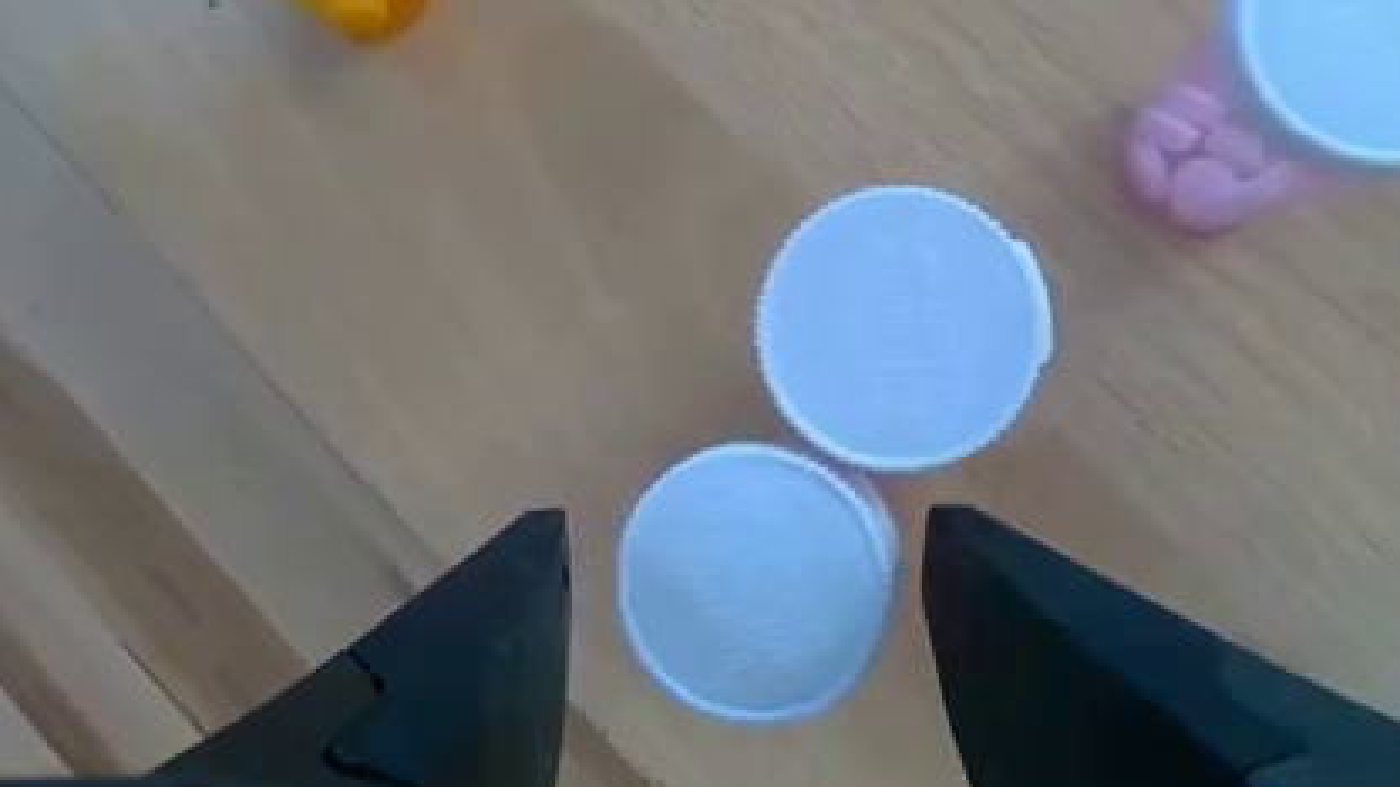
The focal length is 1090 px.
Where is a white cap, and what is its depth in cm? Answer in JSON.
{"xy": [762, 546], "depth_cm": 10.0}
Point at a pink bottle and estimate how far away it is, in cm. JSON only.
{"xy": [1384, 55], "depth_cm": 9.1}
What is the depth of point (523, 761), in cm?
8.2
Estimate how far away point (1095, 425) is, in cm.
15.4
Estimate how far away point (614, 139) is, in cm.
16.8
